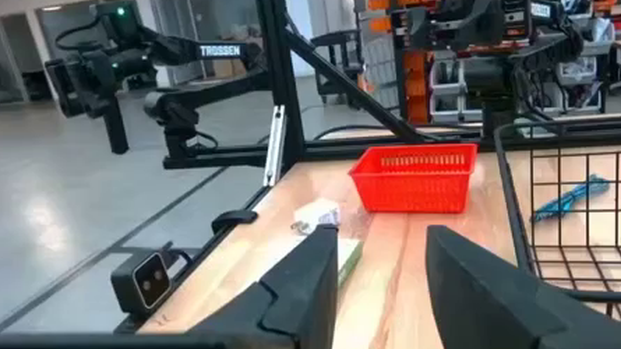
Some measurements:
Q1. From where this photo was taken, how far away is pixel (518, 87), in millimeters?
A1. 669

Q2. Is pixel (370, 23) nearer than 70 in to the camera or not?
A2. no

